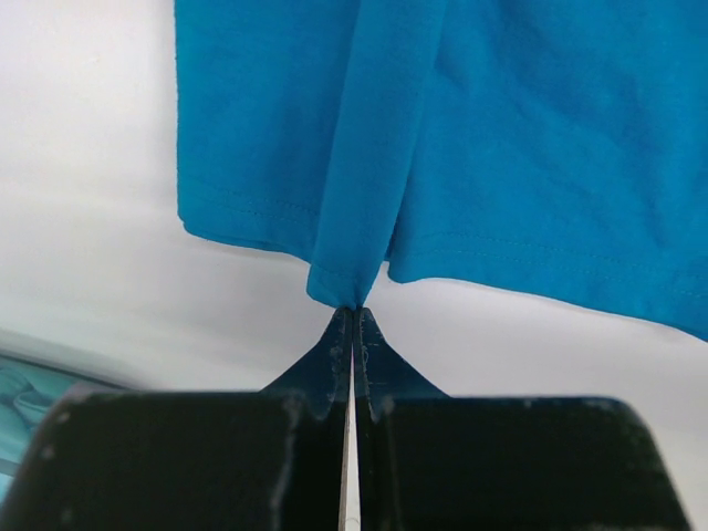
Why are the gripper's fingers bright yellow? They are black, not yellow.
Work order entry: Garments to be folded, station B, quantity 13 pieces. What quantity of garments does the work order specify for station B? The work order specifies 13 pieces.
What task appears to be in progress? Grasping or folding fabric.
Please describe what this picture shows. A dark two-fingered gripper is positioned at the hem of a blue fabric item on a white surface, with a lighter teal material visible in the lower left corner.
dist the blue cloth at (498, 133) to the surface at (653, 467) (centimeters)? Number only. 13.0
